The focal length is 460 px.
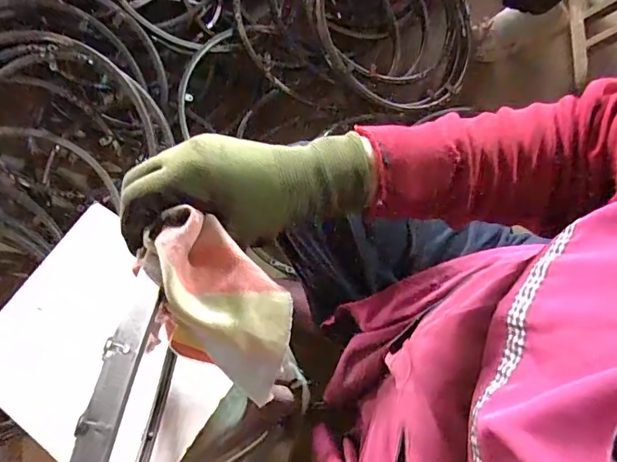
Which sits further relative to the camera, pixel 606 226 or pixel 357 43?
pixel 357 43

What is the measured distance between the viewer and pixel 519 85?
116.1 centimetres

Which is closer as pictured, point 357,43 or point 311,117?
point 311,117

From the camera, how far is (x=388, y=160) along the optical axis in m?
0.291

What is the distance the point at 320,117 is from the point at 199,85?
0.937 feet

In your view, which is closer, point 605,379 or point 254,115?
point 605,379

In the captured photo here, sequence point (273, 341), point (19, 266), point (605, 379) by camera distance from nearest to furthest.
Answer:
1. point (605, 379)
2. point (273, 341)
3. point (19, 266)

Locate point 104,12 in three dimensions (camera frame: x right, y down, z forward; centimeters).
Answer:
(-38.3, -40.9, 84.6)

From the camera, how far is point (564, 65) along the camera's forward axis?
111.6 centimetres

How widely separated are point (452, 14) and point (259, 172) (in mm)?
1027

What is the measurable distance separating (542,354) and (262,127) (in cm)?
89.8

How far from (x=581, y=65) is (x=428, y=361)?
108.5 centimetres

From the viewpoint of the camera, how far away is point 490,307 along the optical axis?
0.340m

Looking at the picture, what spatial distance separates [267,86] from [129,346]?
0.865m

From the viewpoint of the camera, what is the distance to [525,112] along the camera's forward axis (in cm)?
32.5

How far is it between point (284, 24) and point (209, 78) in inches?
7.88

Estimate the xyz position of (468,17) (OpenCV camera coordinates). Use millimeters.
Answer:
(383, -513, 1101)

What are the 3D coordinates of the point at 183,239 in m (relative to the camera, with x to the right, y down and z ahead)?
(-0.069, 0.005, 0.249)

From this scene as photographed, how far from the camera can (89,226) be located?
0.662 metres

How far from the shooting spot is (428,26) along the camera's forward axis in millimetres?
1140

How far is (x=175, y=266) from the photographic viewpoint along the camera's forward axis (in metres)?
0.244

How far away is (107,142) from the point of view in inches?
34.39

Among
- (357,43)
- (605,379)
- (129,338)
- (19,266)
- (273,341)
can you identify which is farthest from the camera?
(357,43)
